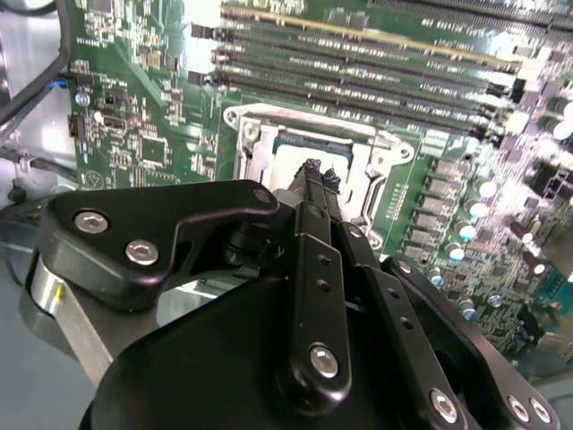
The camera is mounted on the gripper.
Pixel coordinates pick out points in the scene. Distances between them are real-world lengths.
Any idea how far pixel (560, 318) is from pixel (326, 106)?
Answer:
18 centimeters.
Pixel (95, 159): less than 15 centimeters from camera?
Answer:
No.
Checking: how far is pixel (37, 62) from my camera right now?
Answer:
21 centimeters.
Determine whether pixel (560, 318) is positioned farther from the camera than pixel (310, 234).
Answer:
Yes.
